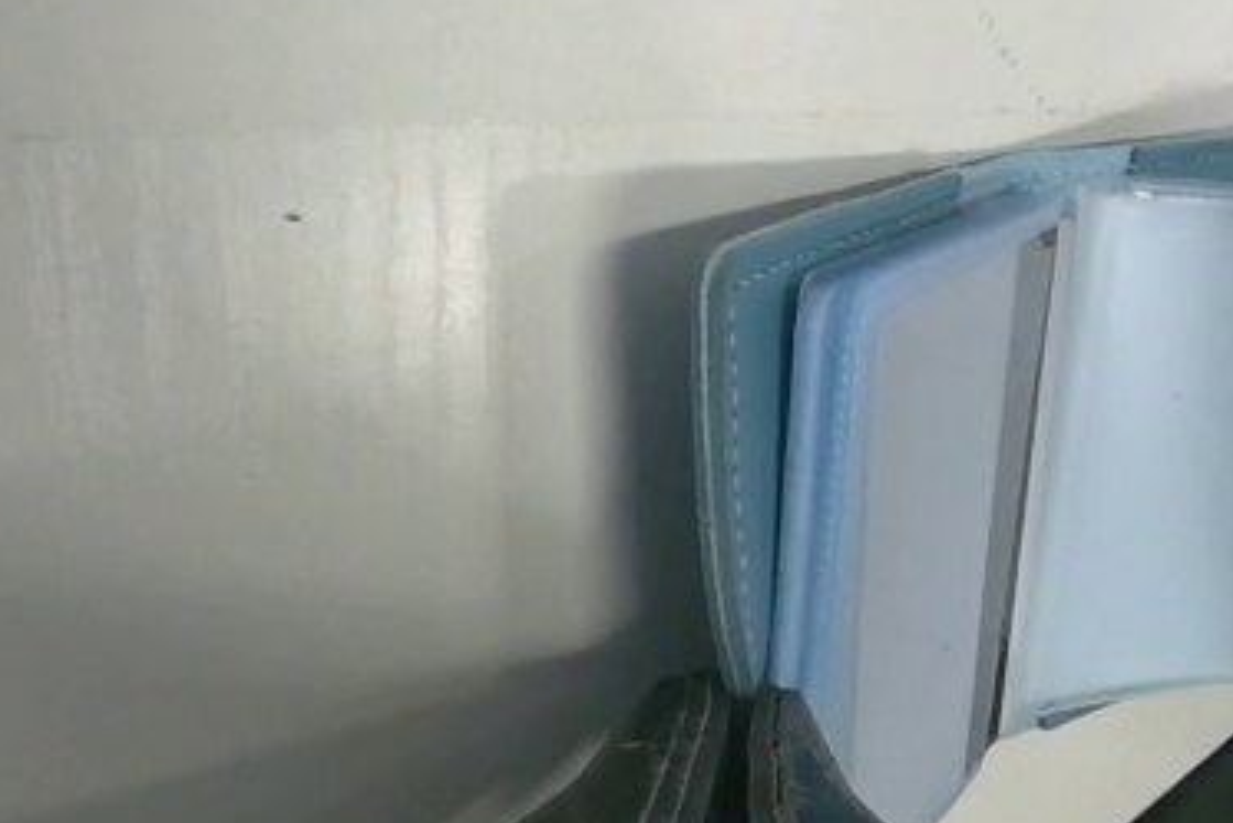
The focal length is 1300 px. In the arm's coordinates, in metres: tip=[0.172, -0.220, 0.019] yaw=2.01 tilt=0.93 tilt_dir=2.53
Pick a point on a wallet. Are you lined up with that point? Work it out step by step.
Wallet: pixel (1052, 414)
Where the gripper would land if lowered straight down: (648, 649)
Offset right in the picture ≈ 0.070 m
Offset up in the picture ≈ 0.013 m
Picture right, in the arm's axes = (cos(yaw), sin(yaw)) = (cos(2.01), sin(2.01)) = (-0.425, 0.905)
Picture up, in the arm's axes = (-sin(yaw), cos(yaw)) = (-0.905, -0.425)
Move = offset right × picture right + offset up × picture up = 0.070 × (-0.425, 0.905) + 0.013 × (-0.905, -0.425) = (-0.042, 0.058) m
Goal = tip + move = (0.172, -0.220) + (-0.042, 0.058) = (0.130, -0.162) m
Distance to move = √((-0.042)² + 0.058²) = 0.072 m
Lined up (within 0.02 m)? 0.072 ≥ 0.02, so no
